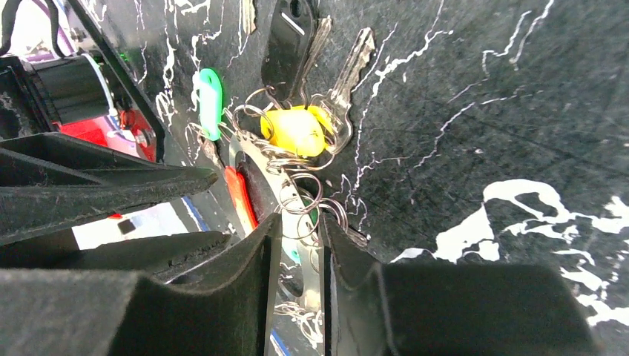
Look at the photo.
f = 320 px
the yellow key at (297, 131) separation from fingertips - 4 centimetres.
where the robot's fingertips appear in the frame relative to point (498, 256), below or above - Above.
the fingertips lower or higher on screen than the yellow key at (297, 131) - Lower.
